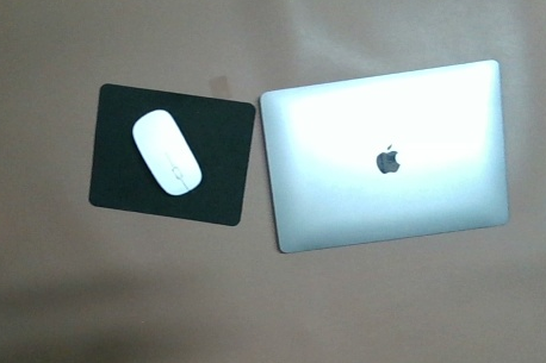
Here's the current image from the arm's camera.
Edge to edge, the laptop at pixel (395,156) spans 21 centimetres.
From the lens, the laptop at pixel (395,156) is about 59 centimetres away.
